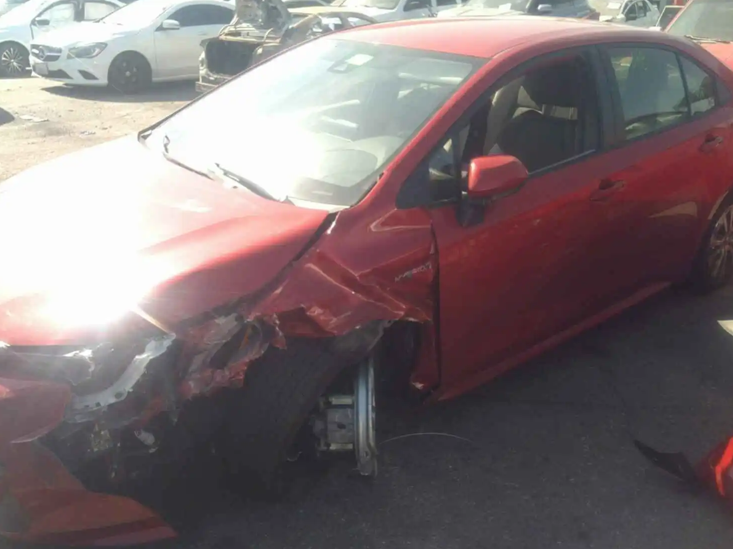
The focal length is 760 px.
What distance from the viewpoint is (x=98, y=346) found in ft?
7.25

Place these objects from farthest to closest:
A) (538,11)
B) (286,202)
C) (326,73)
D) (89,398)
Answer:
(538,11) > (326,73) > (286,202) > (89,398)

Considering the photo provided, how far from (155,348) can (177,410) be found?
25cm

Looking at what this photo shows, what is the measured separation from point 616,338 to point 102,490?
2.88m

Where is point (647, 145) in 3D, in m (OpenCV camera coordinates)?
(1.37, -0.63, 3.70)

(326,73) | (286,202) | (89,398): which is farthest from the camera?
(326,73)

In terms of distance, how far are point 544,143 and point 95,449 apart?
2257 millimetres

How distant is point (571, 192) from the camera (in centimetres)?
328

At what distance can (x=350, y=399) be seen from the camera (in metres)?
2.73

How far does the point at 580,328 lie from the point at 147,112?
27.3ft

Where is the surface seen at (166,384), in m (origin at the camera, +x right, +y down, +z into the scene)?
(-0.62, 0.34, 2.33)

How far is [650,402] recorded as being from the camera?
360 cm

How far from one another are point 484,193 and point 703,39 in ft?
20.8

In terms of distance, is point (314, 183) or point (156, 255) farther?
point (314, 183)

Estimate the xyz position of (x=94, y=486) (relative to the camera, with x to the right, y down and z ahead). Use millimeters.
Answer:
(-829, 647, 2295)

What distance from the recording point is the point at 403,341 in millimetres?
2960

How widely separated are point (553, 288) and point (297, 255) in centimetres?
136

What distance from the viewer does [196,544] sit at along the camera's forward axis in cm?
267

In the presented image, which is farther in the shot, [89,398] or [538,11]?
[538,11]

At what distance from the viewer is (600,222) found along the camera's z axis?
3.46m

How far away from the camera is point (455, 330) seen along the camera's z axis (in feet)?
9.73

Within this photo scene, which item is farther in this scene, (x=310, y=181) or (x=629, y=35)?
(x=629, y=35)

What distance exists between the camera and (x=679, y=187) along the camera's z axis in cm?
389
